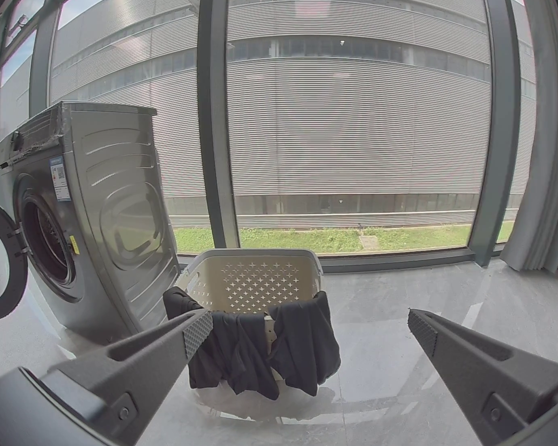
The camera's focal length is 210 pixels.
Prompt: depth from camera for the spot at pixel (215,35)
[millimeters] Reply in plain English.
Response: 677 mm.

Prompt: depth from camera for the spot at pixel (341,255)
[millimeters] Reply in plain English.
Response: 1146 mm.

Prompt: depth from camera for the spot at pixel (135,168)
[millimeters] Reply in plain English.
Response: 627 mm.

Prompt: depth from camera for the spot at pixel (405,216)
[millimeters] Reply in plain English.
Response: 1017 mm.

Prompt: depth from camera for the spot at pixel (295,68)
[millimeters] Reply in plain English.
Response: 780 mm.

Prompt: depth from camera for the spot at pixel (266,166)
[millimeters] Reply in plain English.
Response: 988 mm.

